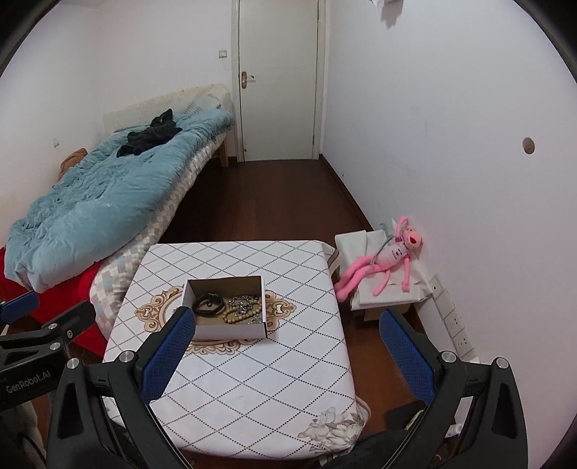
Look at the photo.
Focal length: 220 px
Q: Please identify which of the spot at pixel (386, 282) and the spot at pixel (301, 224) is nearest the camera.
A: spot at pixel (386, 282)
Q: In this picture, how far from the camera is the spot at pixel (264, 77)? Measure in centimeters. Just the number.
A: 176.0
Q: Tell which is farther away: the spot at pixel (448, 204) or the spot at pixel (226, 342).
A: spot at pixel (448, 204)
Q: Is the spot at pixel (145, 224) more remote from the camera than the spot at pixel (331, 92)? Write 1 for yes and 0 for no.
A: 0
